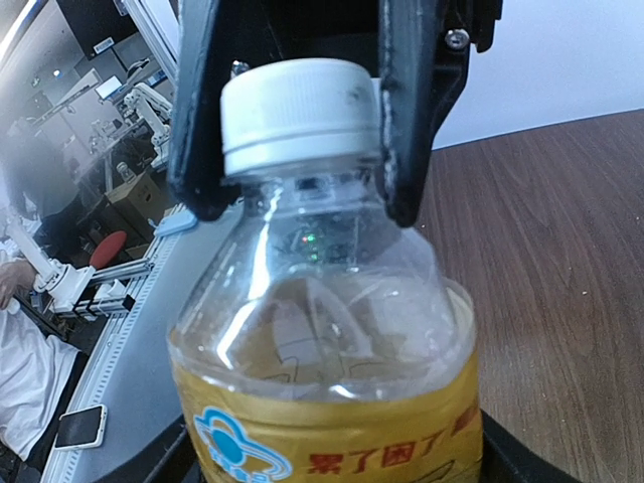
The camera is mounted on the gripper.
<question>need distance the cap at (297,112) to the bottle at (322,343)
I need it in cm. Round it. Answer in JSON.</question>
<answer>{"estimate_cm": 3}</answer>
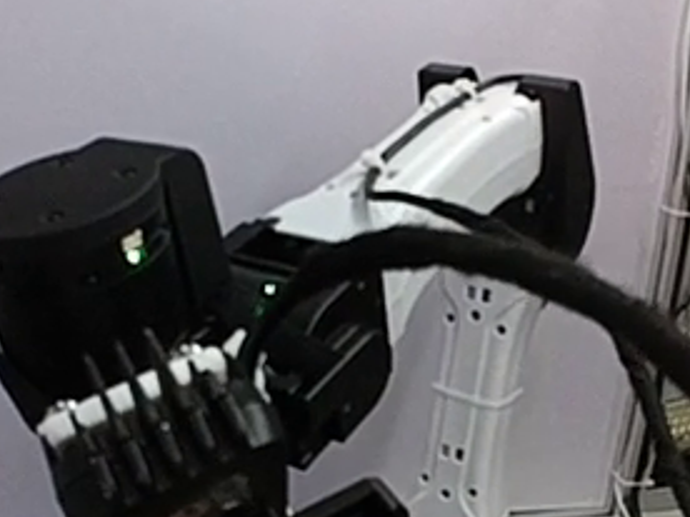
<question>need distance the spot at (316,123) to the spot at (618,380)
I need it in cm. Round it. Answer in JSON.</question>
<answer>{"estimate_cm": 39}</answer>
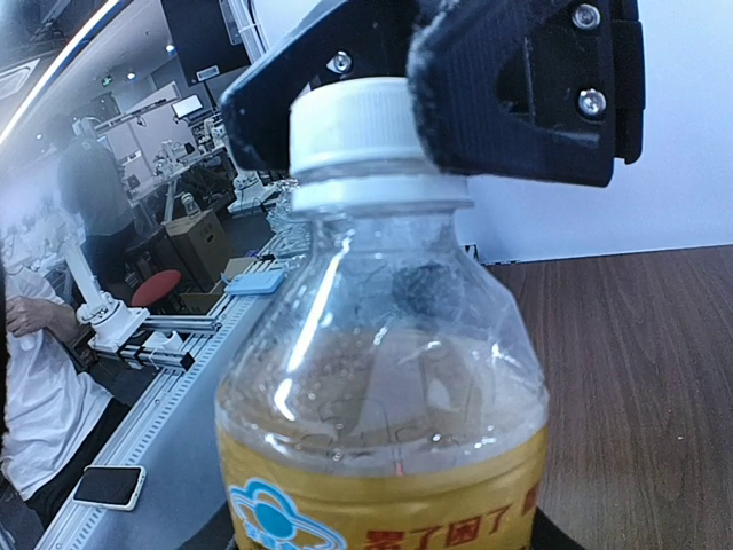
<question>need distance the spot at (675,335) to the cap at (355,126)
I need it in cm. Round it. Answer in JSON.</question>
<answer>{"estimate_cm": 55}</answer>
